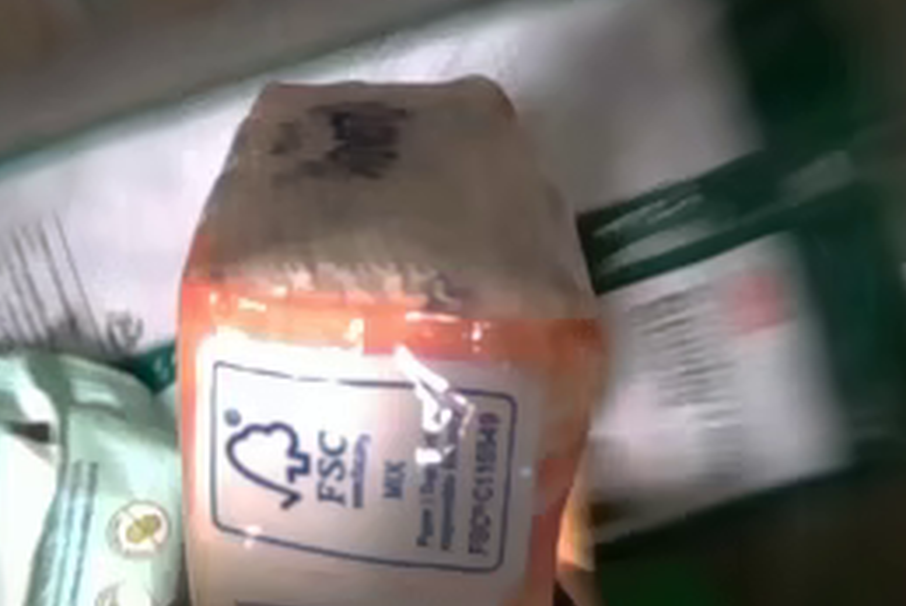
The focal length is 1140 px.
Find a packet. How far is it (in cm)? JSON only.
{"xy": [393, 355], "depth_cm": 6.1}
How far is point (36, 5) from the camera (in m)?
0.215
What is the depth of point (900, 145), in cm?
27.4
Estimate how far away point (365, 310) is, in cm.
6.1
